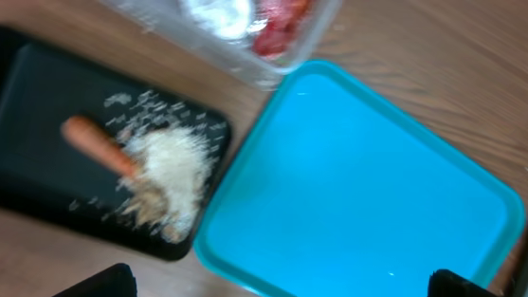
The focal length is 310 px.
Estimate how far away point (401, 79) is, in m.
0.414
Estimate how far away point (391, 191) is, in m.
0.426
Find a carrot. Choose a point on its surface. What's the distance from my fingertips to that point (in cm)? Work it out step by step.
Where the fingertips would meet: pixel (279, 280), depth ≈ 9.5 cm
Carrot: pixel (84, 136), depth ≈ 33.6 cm
Forward = object depth - fingertip depth = 33.6 - 9.5 = 24.1 cm
Right of the fingertips ≈ -21.6 cm
Down from the fingertips ≈ -7.3 cm
Straight-line distance = √(forward² + right² + down²) = √(24.1² + (-21.6)² + (-7.3)²) = 33.2 cm
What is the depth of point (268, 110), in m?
0.378
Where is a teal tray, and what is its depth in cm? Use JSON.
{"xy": [354, 207], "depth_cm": 42.1}
